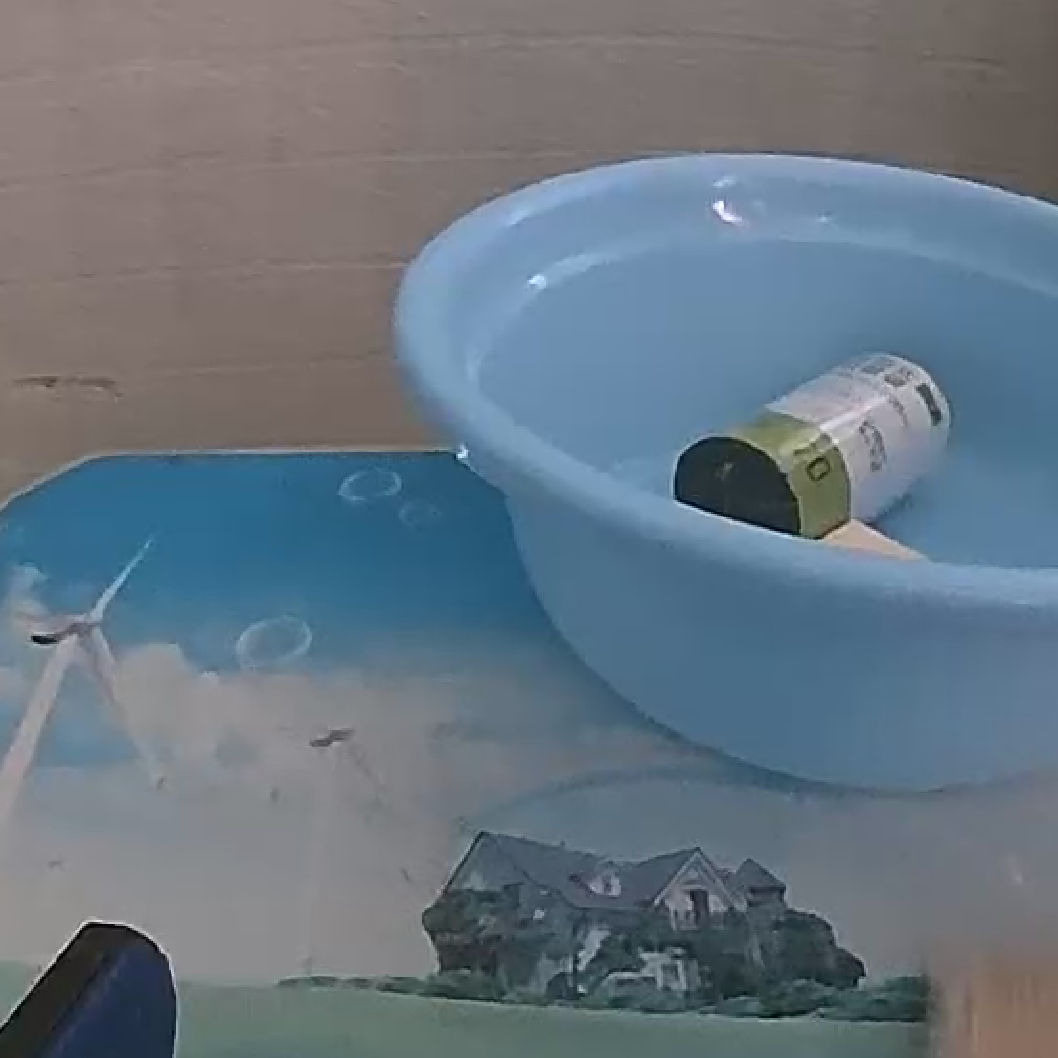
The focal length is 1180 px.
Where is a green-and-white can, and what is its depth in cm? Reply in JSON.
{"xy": [842, 445], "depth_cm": 33.6}
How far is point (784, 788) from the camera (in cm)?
28.7
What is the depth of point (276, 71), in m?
0.658
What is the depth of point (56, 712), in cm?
29.0
